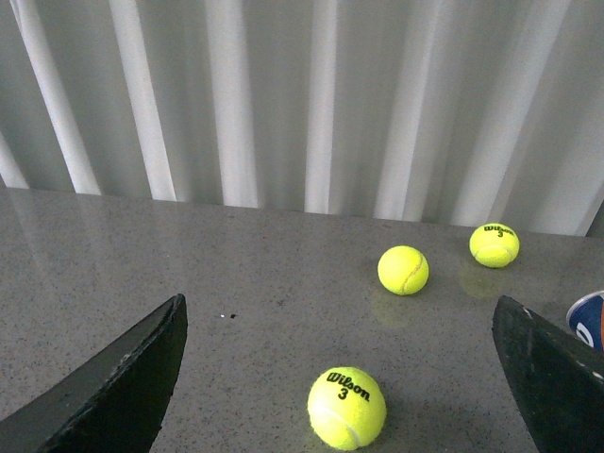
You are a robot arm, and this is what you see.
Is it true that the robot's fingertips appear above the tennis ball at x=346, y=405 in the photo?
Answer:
Yes.
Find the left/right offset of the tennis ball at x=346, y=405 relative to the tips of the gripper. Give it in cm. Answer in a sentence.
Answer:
To line the gripper up with the tennis ball at x=346, y=405, it needs to move 2.8cm to the right.
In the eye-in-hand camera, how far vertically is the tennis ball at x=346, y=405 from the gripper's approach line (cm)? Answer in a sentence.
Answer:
For the arm to point straight at the tennis ball at x=346, y=405, its up/down shift in the gripper's own frame is 20.9cm down.
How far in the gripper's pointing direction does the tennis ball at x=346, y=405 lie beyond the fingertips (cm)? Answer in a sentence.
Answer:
The forward distance from the fingertips along the gripper's pointing direction to the tennis ball at x=346, y=405 is 11.9cm.
